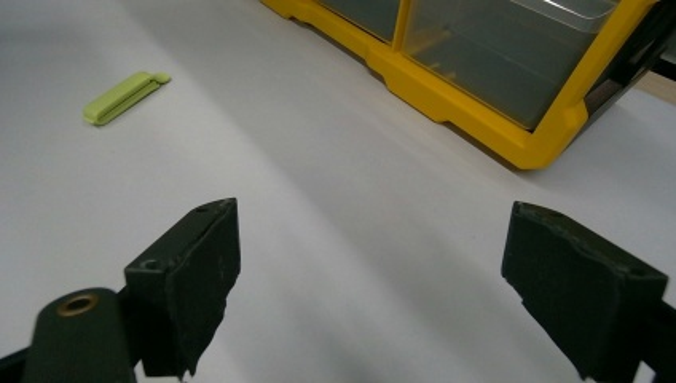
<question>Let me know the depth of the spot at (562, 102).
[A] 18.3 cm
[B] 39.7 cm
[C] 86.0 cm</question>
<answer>A</answer>
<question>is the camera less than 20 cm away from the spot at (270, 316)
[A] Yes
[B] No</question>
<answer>A</answer>
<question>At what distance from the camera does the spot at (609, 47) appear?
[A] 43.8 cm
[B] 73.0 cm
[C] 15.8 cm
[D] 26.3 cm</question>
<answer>C</answer>
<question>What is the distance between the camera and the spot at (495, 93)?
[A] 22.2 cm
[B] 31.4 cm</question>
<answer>A</answer>
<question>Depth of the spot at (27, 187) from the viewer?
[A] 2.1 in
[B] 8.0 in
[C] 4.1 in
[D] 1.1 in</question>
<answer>B</answer>
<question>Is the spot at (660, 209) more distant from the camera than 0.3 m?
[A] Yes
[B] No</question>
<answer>B</answer>
